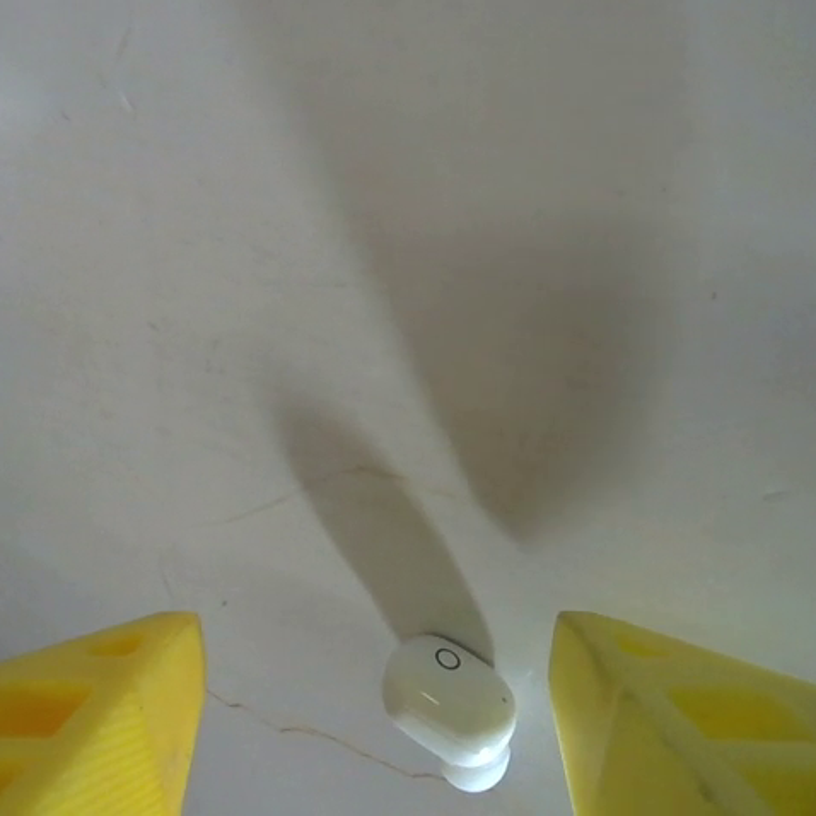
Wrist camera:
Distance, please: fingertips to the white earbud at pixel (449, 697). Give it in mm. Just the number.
20
